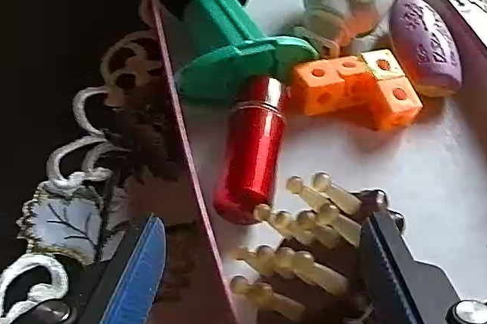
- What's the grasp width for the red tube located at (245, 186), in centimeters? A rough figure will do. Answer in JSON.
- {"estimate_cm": 2}
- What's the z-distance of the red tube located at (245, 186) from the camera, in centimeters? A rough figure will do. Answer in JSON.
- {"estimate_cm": 19}
